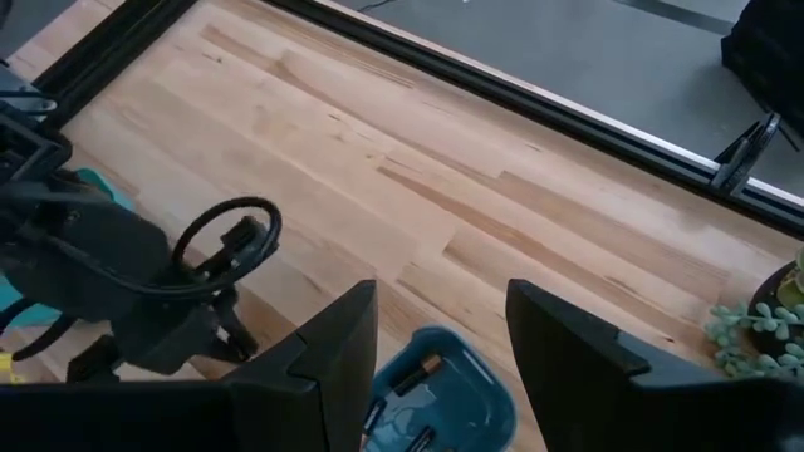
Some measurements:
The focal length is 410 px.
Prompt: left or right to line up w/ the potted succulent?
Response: right

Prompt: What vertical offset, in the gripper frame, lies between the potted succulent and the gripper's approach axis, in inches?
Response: down by 4.4in

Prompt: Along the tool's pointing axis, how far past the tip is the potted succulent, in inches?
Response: 6.3in

